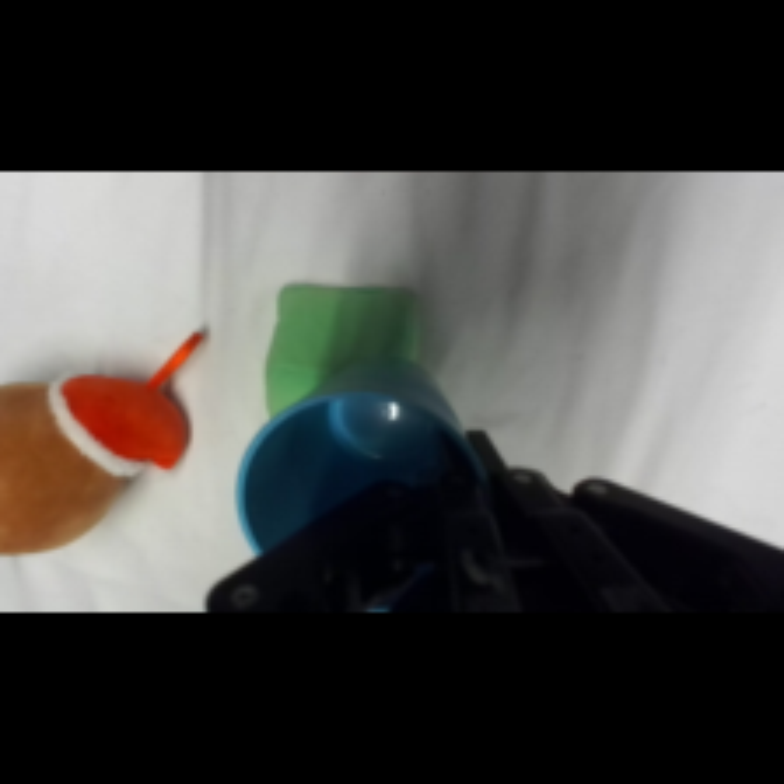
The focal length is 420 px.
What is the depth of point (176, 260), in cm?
25.5
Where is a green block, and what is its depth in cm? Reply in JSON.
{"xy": [320, 334], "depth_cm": 23.1}
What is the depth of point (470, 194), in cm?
23.9
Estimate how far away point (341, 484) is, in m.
0.181
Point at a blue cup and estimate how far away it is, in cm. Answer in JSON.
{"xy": [386, 421], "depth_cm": 20.2}
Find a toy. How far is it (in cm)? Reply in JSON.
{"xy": [68, 446], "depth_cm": 22.3}
